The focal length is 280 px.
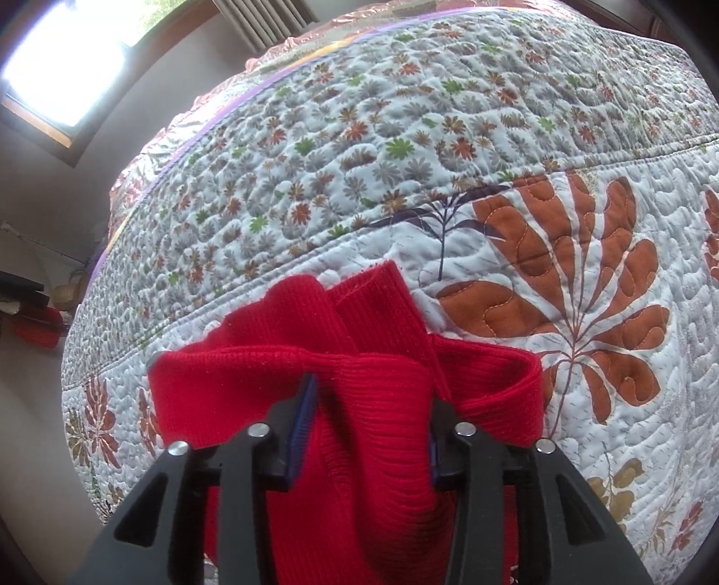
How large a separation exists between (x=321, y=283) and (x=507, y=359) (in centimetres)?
10.1

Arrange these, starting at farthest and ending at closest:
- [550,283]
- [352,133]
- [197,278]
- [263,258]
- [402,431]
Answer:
[197,278] > [263,258] > [352,133] > [550,283] > [402,431]

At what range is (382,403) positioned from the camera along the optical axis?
102 mm

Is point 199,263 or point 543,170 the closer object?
point 543,170

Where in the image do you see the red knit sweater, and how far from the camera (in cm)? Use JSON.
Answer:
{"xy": [382, 473], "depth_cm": 9.3}

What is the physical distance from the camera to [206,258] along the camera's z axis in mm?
184

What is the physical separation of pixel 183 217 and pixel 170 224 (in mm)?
19

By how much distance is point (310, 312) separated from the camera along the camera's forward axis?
0.134 metres

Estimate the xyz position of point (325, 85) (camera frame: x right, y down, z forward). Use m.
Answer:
(-0.024, -0.156, 0.149)

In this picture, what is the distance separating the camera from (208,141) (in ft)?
0.617

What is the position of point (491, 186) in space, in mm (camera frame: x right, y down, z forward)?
(70, -63, 124)

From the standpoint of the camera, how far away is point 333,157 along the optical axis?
146 millimetres

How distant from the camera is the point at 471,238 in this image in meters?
0.125

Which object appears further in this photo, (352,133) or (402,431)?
(352,133)

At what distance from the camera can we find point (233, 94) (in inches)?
26.83

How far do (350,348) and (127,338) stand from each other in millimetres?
291

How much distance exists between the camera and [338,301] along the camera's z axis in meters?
0.137

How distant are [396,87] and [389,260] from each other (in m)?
0.113
